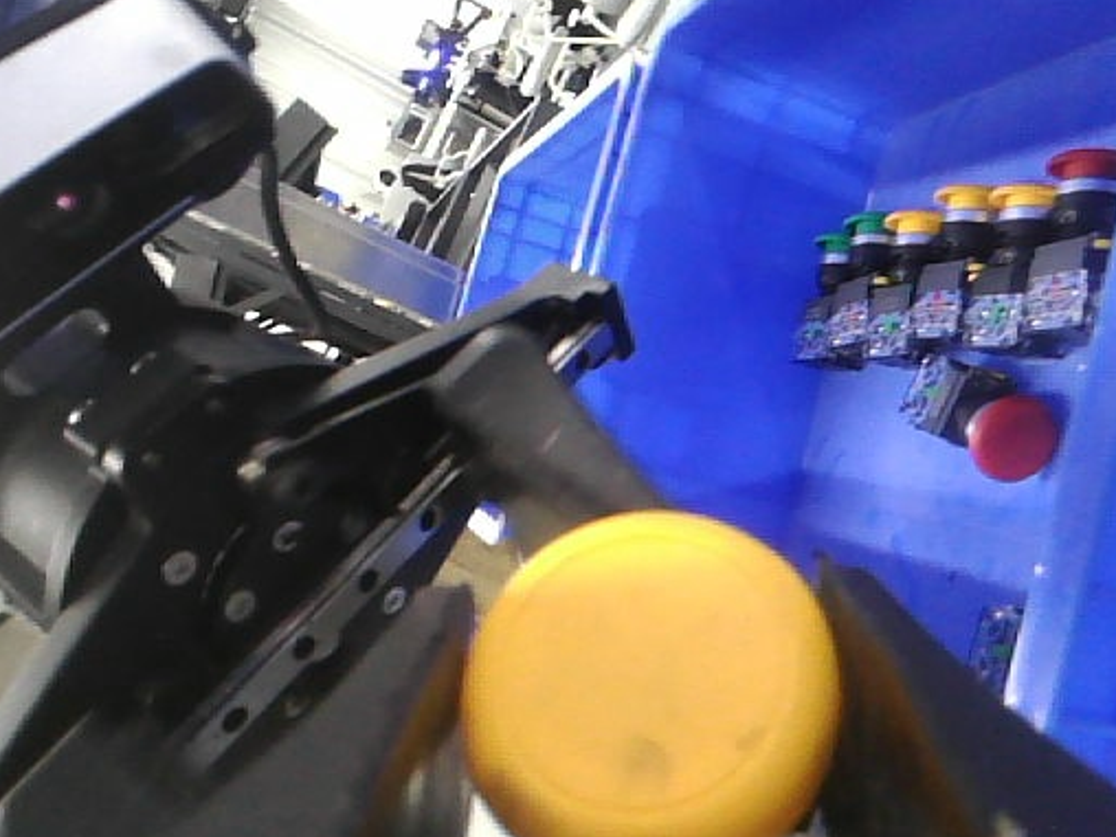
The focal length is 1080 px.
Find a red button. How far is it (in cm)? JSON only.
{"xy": [1013, 436], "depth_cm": 45.9}
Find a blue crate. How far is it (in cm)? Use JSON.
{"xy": [950, 18], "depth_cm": 52.2}
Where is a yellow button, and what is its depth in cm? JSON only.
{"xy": [653, 677], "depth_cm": 10.4}
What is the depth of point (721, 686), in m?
0.102
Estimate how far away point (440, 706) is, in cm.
9.4
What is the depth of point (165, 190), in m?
0.179
